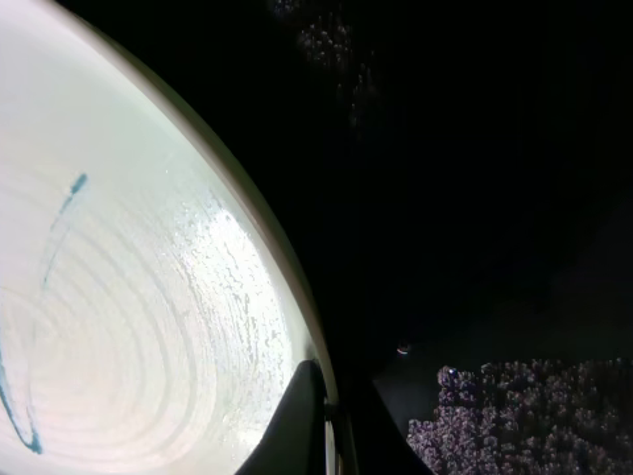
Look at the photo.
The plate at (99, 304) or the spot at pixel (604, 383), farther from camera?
the plate at (99, 304)

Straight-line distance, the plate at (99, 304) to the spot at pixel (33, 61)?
6.7 centimetres

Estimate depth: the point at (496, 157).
7.5 centimetres

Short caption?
Gripper at the rim of a white plate

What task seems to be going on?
The gripper seems to be grasping or letting go of a white plate by its rim.

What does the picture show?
A round white plate with blue-green marks lies on a dark surface, with dark gripper fingers at its edge and a rough, bumpy patch at the lower right.

